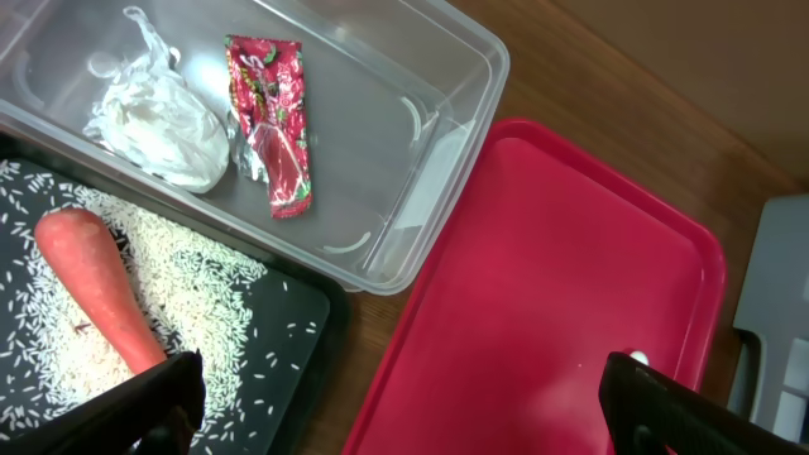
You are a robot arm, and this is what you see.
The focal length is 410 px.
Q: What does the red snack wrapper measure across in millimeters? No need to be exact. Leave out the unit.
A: 49
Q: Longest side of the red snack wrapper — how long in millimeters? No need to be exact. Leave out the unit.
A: 137
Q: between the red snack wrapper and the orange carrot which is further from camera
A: red snack wrapper
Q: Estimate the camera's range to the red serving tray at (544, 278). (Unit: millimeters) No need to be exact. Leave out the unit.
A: 373
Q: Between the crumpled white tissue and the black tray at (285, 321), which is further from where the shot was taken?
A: black tray
